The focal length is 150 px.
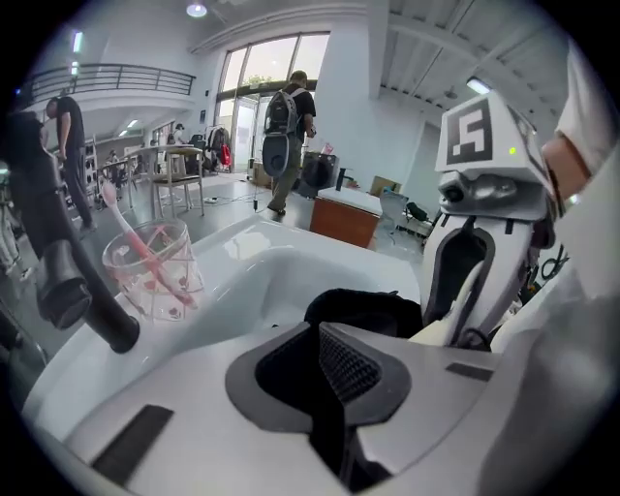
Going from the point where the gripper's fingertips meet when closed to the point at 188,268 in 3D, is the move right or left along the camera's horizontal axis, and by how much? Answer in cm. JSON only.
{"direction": "left", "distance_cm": 13.1}

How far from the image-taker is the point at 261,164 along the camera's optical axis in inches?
114.95

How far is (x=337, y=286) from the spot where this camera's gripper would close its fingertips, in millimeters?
159

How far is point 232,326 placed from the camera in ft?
0.610

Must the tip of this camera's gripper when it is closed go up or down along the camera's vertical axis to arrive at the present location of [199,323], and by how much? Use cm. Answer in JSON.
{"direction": "down", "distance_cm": 3.0}

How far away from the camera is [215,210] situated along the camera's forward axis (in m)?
1.557

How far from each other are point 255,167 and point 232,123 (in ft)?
7.058

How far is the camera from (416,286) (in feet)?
0.785

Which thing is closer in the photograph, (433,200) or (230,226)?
(230,226)

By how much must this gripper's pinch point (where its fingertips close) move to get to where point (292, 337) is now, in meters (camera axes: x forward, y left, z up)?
(-0.029, 0.020, 0.000)

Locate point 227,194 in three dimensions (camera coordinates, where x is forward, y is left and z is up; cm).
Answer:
(216.4, 142.4, 94.1)

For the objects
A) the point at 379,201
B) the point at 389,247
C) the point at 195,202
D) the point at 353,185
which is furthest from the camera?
the point at 353,185

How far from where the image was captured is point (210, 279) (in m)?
0.176

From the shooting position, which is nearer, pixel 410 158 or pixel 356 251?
pixel 356 251

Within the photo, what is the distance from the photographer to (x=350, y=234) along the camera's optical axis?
2.852 ft

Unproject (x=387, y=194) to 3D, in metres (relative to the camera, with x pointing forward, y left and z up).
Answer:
(2.475, -1.410, 1.054)

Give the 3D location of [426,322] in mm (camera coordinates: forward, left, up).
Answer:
(101, -100, -63)

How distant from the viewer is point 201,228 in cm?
119.1

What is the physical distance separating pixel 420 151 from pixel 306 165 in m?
2.333

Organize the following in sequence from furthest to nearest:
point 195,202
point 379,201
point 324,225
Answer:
point 195,202 → point 379,201 → point 324,225

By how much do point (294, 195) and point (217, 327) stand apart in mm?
2915

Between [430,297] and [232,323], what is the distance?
0.245m

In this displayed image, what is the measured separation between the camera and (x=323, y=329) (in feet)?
0.312

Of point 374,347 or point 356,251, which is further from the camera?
point 356,251

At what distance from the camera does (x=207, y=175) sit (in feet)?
10.729

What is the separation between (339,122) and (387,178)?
1.520 meters

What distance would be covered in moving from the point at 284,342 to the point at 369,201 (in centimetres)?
105.8
